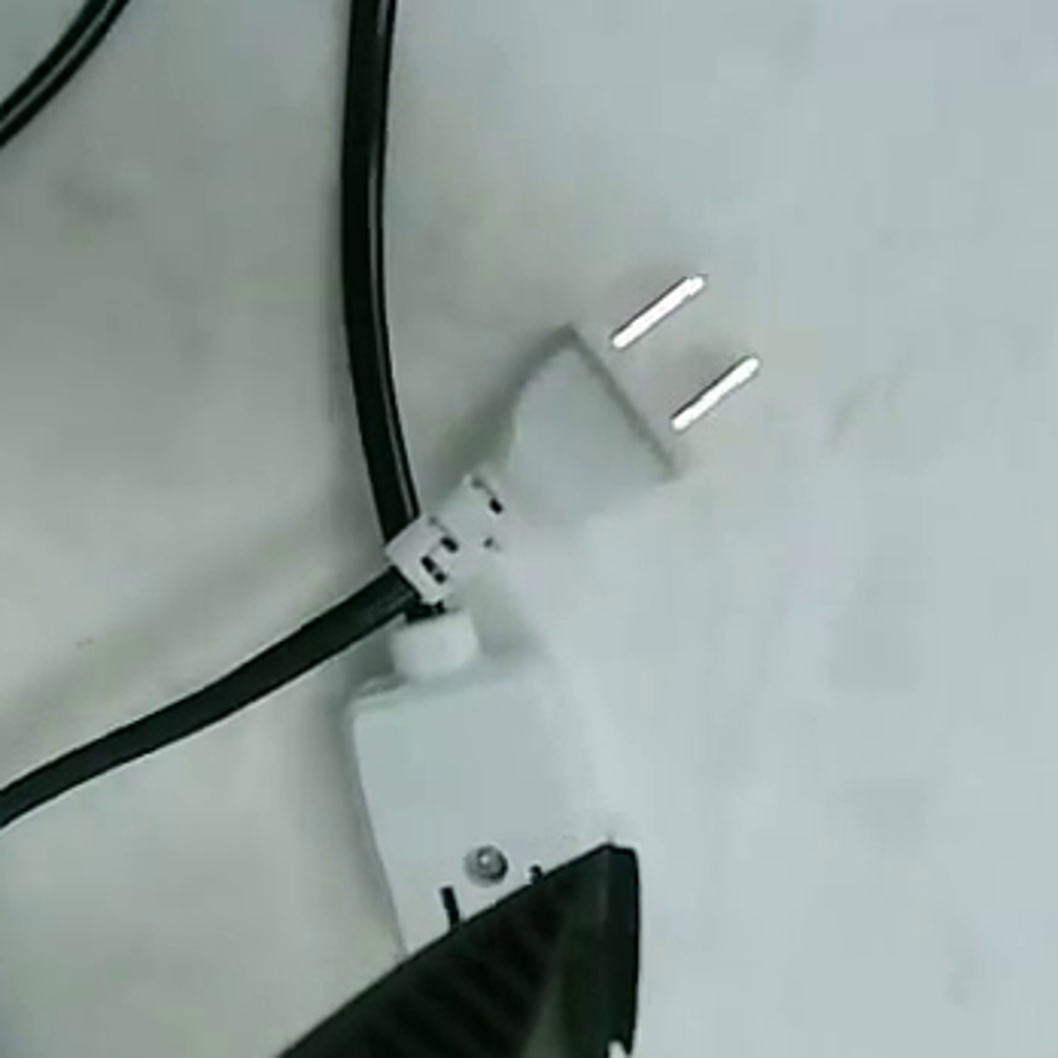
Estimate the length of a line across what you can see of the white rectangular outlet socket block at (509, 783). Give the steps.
Physical span ≈ 3.0 cm
Endpoints: (370, 826), (585, 761)
Span in the image = √((585 - 370)² + (826 - 761)²) = 225 px
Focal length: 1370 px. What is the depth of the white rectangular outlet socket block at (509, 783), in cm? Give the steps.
Distance from the camera = focal length × physical span / span in the image = 1370 × 3.0 / 225 = 18.3 cm
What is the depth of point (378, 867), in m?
0.20
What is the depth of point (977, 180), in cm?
18.5
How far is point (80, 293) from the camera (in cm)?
17.8
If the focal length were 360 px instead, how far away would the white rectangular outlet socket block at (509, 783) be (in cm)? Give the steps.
Distance from the camera = focal length × physical span / span in the image = 360 × 3.0 / 225 = 4.8 cm
